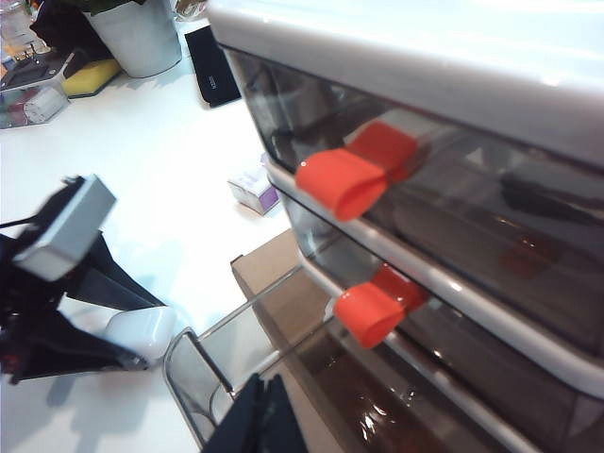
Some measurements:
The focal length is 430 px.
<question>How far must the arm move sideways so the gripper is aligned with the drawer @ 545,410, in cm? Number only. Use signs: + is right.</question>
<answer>6.6</answer>
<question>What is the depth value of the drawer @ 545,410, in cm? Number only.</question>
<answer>10.3</answer>
